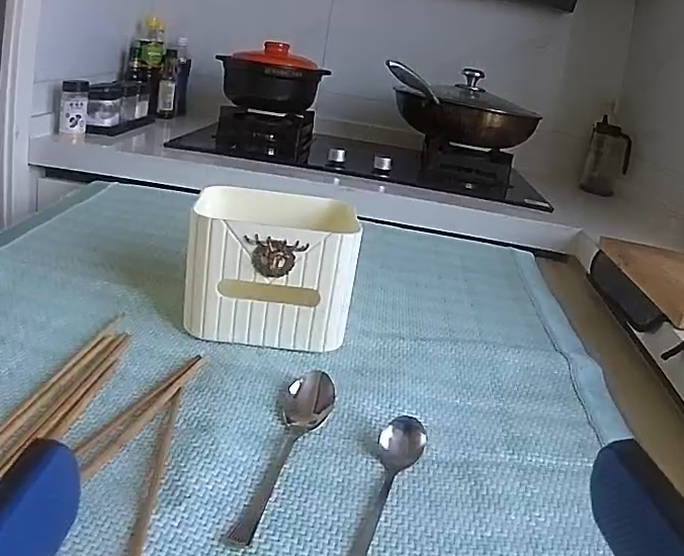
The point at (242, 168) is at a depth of 42.2 inches.
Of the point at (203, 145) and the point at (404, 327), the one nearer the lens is the point at (404, 327).
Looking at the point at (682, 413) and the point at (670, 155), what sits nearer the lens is the point at (682, 413).
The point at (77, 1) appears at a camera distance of 44.2 inches.
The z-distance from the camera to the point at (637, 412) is 23.1 inches.
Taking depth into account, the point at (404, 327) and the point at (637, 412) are 11.0 inches apart.
